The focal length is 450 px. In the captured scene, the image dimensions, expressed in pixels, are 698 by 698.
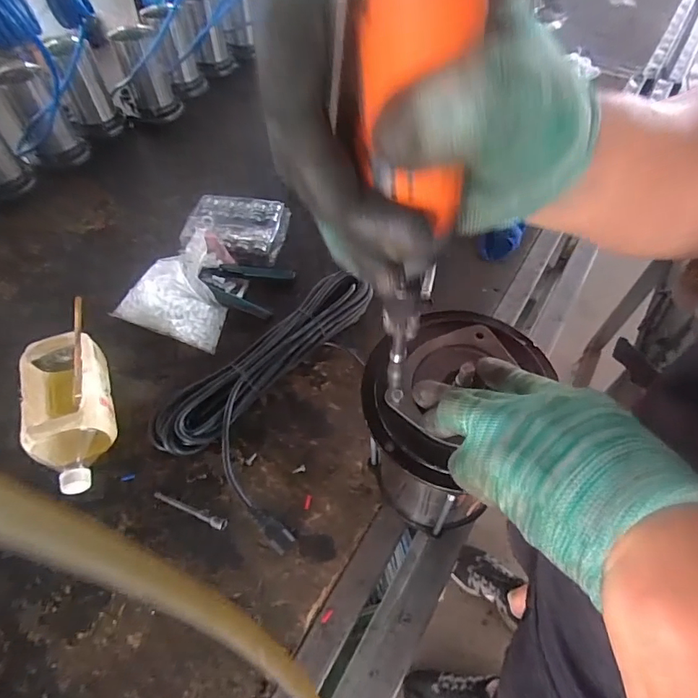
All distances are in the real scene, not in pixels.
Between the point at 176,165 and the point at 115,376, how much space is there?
1.892 ft

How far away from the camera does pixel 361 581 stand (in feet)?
1.632

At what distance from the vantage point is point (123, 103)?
1.038 meters

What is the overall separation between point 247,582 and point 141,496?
0.167 metres

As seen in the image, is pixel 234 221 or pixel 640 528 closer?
pixel 640 528

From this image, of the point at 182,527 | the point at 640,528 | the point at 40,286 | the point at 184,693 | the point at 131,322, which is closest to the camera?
the point at 640,528

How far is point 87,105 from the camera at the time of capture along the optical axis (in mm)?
988

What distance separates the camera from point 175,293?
671 millimetres

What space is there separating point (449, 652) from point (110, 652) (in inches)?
37.98

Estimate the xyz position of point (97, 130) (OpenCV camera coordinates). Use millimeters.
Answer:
(-553, -480, 995)

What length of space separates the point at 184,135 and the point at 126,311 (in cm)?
57.3

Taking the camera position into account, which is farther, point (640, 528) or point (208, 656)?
point (208, 656)

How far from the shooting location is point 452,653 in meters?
1.158

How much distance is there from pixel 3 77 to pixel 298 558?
976 mm

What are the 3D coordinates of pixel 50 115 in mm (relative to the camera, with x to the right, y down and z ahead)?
(-585, -458, 887)

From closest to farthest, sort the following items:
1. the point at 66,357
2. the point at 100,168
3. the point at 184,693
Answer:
the point at 184,693 → the point at 66,357 → the point at 100,168

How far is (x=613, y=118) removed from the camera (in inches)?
8.18

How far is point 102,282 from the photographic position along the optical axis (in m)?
0.793

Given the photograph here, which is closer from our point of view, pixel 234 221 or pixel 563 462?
pixel 563 462

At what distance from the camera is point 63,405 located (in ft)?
2.096

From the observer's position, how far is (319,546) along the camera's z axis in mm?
514

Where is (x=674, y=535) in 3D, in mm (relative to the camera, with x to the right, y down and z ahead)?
(132, 75, 183)

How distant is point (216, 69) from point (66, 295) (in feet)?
2.599
